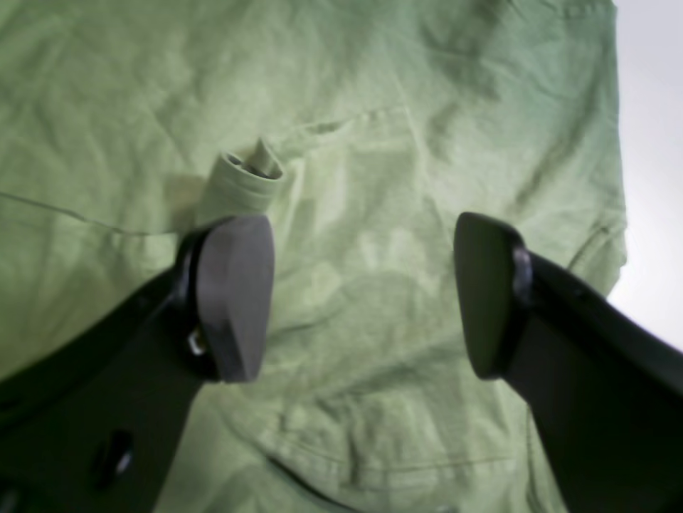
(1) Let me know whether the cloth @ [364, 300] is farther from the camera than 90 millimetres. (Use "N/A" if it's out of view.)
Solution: yes
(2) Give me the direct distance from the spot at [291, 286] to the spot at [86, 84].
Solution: 139 millimetres
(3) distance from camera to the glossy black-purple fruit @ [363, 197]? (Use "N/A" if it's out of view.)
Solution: N/A
